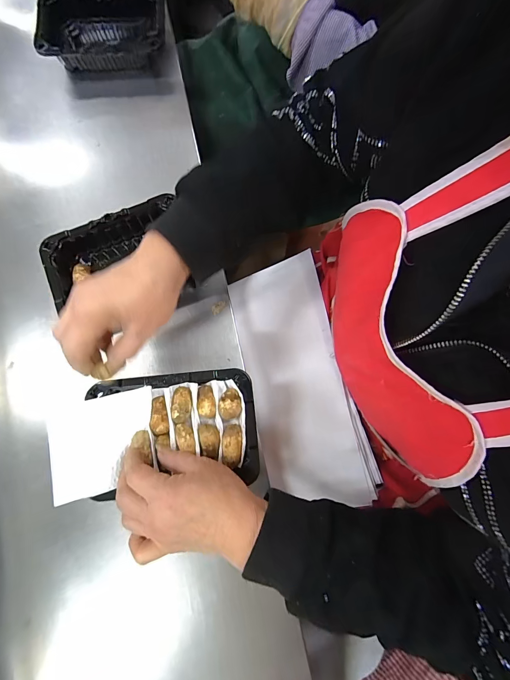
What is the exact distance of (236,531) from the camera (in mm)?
259

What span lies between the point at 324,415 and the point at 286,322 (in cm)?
13.5

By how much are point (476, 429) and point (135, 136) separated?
0.557m

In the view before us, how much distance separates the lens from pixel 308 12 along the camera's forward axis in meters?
0.366

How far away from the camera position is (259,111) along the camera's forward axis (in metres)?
0.511

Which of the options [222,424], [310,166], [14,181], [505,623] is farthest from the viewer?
[14,181]

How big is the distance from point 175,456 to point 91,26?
2.184 ft

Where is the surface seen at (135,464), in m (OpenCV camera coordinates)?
(-0.114, 0.119, 0.296)

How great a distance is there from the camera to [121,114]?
0.473 meters

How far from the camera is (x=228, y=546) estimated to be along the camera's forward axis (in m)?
0.264

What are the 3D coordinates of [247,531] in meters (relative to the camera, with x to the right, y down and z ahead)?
(-0.006, 0.159, 0.257)

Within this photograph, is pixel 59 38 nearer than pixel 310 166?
No

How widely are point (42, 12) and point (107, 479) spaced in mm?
673

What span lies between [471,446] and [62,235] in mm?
471

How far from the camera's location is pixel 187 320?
40.5 cm

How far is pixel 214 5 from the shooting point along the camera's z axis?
85.1cm

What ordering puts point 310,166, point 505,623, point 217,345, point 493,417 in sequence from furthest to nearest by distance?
point 217,345 > point 310,166 > point 505,623 > point 493,417

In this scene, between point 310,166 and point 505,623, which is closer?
point 505,623

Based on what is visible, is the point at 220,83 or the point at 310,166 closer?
the point at 310,166

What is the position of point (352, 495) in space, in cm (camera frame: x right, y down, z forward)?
(12.1, 19.4, 38.5)

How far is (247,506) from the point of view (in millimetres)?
267

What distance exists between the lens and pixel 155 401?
342 mm

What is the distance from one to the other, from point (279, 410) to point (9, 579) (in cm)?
36.7
